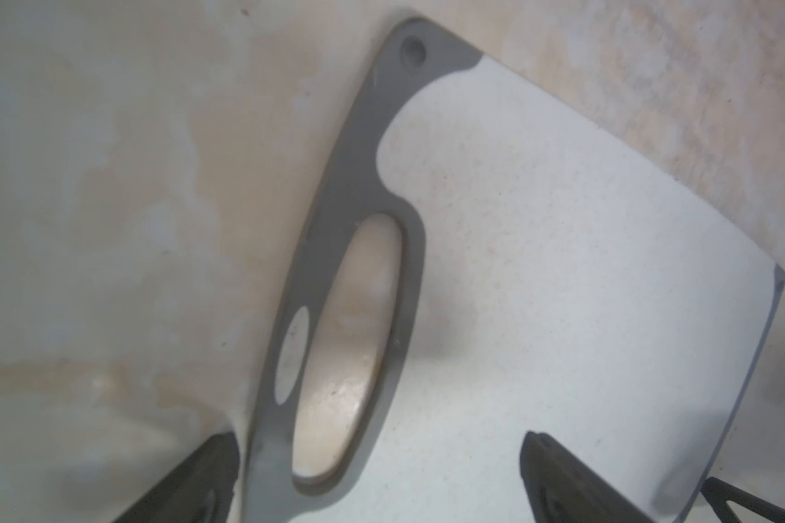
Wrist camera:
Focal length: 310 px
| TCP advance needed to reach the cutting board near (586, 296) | 5.2 centimetres |
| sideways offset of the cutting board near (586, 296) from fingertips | 9.6 centimetres to the right |
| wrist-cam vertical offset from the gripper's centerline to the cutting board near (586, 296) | 1.5 centimetres up |
